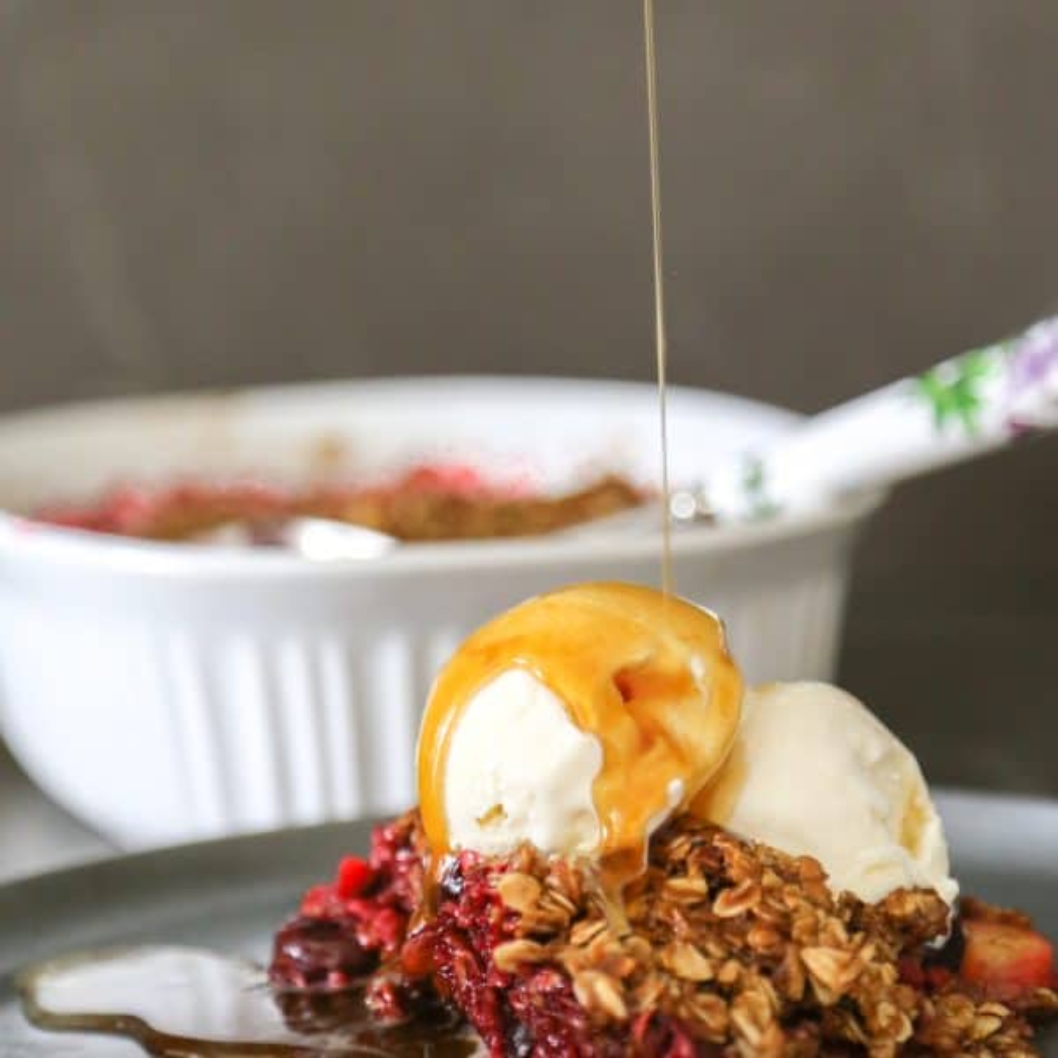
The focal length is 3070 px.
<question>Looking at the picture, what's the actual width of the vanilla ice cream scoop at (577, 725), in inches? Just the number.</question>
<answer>2.0</answer>
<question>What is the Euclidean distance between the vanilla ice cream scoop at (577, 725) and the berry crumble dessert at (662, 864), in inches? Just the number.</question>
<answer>1.0</answer>
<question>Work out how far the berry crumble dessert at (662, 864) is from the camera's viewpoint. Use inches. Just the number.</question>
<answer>17.9</answer>
